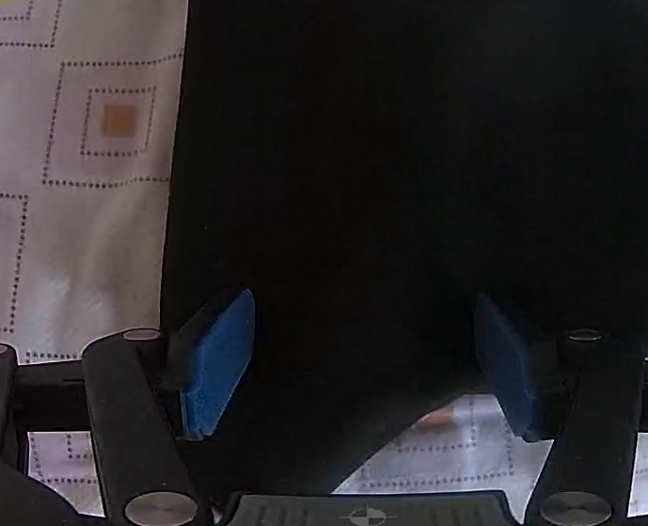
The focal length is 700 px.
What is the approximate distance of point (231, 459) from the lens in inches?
6.09

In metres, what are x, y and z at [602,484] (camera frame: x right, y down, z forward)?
(0.029, 0.025, 0.069)

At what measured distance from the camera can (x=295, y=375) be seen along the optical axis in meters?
0.156

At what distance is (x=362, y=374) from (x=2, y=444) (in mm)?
93

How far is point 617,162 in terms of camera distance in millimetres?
166

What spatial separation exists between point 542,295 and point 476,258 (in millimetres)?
19

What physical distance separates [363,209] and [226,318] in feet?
0.155

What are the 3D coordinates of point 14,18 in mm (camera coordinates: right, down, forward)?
(-93, -69, 184)

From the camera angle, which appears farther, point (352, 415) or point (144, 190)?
point (144, 190)

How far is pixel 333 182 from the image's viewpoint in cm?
16.2

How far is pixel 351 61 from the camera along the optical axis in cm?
16.4

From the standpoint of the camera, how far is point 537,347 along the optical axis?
112mm

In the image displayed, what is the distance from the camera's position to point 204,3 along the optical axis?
0.166 metres

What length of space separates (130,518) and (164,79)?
14.3 centimetres

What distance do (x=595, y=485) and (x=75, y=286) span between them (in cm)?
14.0

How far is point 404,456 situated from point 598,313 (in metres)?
0.058

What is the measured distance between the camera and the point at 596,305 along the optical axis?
163 millimetres

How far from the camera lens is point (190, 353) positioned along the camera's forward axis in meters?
0.112

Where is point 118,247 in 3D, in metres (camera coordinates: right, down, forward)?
(-0.053, -0.003, 0.175)
